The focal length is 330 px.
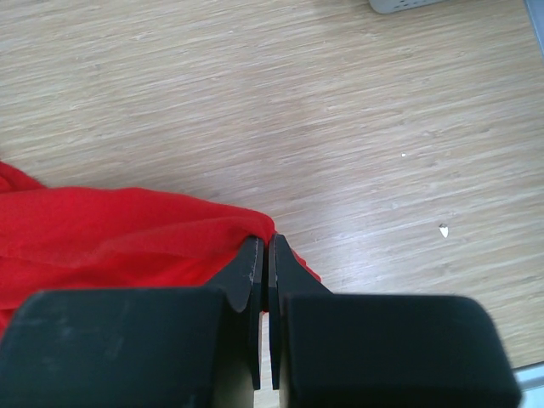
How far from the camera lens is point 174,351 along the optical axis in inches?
1.46

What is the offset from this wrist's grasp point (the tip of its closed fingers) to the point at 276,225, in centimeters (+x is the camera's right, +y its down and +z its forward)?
(0.6, 0.5, 19.7)

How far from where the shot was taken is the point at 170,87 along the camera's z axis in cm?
35.9

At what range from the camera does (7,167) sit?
345 millimetres

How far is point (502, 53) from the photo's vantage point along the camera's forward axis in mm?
366

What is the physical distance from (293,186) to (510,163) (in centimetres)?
23.5

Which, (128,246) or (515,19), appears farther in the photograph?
(515,19)

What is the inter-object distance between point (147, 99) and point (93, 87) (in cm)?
6.2

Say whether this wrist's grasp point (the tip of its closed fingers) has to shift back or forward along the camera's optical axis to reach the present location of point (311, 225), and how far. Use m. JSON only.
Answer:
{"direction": "forward", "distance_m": 0.197}

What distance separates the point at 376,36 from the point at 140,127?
0.28 metres

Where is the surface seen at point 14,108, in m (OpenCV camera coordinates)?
(-0.280, -0.103, 0.356)

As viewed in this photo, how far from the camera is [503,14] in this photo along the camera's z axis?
0.37 metres

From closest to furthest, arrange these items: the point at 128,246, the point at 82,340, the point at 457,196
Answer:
the point at 82,340
the point at 128,246
the point at 457,196

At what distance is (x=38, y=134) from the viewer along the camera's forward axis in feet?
1.16

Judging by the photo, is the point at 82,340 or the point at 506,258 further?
the point at 506,258

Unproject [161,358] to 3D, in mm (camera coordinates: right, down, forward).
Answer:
(-12, 16, 34)

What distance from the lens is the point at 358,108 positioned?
1.177 feet

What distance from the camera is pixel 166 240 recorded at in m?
0.31

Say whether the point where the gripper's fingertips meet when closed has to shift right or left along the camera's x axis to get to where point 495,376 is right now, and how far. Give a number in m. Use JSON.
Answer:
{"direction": "right", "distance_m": 0.023}

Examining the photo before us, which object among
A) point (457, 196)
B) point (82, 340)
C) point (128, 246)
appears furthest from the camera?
point (457, 196)

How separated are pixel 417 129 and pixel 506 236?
0.15m

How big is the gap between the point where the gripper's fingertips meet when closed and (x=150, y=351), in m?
0.12

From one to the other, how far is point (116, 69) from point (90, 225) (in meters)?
0.17

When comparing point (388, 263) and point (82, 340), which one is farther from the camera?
point (388, 263)

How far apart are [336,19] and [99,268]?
366mm

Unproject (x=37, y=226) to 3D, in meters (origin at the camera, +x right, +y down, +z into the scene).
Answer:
(-0.239, 0.023, 0.334)

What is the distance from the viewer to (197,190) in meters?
0.35
